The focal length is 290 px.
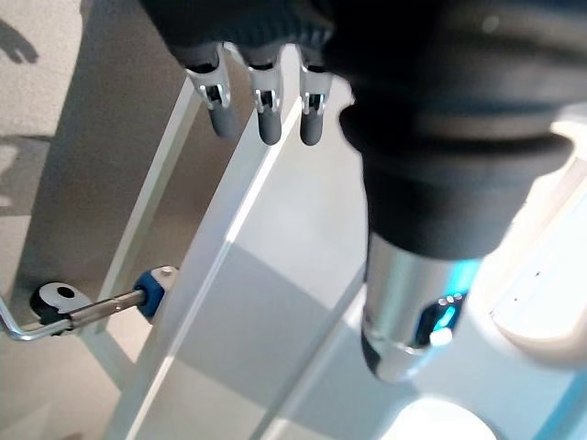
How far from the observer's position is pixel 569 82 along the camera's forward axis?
4.6 cm

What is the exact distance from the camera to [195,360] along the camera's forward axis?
282 millimetres

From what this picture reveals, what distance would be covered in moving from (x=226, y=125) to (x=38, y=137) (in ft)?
1.894

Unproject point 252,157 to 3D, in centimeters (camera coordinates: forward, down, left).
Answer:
(26.0, -7.1, 4.3)

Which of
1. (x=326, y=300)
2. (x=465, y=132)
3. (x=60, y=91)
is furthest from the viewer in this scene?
(x=60, y=91)

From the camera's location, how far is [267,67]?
0.475 ft

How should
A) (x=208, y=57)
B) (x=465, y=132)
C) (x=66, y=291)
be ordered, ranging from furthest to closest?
(x=66, y=291) > (x=208, y=57) > (x=465, y=132)

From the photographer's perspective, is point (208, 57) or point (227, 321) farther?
point (227, 321)

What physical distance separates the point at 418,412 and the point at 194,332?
206 millimetres

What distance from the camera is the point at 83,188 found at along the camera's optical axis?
0.623 meters

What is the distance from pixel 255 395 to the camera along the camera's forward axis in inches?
9.92

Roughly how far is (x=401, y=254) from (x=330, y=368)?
0.606 ft

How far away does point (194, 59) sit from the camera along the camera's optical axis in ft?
0.338

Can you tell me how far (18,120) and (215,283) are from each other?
1.687 feet

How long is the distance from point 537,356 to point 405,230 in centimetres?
18.2

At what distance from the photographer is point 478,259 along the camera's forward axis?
65 mm

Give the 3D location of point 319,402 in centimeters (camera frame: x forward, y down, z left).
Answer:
(22.6, 13.2, -1.5)

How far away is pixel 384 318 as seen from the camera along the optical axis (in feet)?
0.259

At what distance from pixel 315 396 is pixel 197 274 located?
15.7 cm

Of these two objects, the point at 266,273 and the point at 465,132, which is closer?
the point at 465,132

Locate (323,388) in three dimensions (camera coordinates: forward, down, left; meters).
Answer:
(0.225, 0.120, -0.018)

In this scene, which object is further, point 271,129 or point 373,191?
point 271,129

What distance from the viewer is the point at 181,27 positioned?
7.5cm
